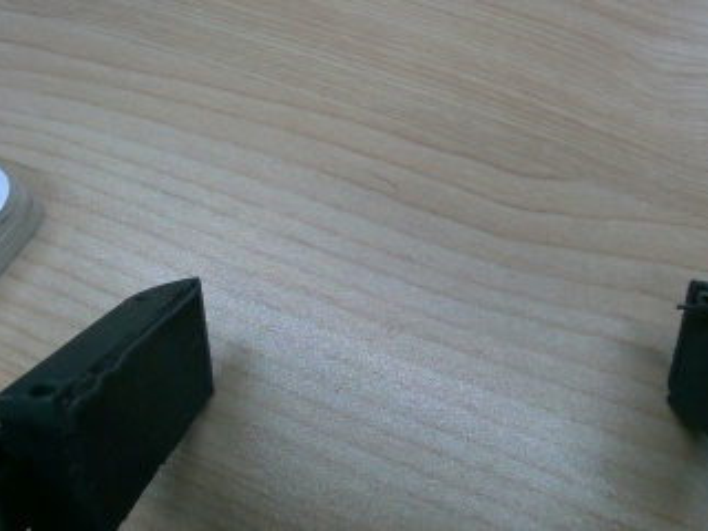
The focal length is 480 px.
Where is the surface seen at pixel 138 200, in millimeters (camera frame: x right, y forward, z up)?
(-52, 122, 16)

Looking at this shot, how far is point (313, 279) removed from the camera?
0.355ft

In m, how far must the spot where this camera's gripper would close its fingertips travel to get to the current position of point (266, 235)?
0.041

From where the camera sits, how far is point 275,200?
0.118m

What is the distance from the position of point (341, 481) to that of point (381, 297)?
3.7 cm

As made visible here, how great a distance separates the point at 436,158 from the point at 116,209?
0.079 metres

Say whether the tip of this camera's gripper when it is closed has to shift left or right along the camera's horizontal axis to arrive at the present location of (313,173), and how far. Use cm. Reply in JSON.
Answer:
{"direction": "left", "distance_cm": 2.8}

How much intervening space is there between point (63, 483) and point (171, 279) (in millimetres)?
59

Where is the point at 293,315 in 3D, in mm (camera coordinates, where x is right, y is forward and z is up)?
(-13, 105, -11)

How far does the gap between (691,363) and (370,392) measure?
0.186 feet

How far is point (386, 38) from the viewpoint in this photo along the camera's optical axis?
14.1 centimetres

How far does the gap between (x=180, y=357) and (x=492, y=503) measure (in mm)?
60

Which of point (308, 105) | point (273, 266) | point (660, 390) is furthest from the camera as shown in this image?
point (308, 105)

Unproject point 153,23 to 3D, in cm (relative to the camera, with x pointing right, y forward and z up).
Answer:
(-6.1, 15.1, 7.4)

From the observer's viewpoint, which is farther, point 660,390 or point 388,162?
point 388,162

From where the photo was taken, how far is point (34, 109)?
13.8 cm

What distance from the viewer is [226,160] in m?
0.125

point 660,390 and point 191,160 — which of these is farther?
point 191,160

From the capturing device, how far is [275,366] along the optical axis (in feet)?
0.329

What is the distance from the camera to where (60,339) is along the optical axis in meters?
0.107

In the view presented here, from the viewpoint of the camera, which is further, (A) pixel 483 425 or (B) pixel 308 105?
(B) pixel 308 105

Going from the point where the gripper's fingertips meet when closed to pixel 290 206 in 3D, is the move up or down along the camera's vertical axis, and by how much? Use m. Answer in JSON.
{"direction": "up", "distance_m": 0.020}

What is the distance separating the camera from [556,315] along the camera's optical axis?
99 millimetres

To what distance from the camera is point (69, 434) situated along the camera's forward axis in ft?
0.185

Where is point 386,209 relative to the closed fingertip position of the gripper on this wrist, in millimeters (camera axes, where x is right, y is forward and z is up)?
(-11, 3, 20)

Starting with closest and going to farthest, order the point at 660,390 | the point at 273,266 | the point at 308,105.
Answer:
the point at 660,390
the point at 273,266
the point at 308,105

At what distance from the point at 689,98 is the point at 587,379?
0.086m
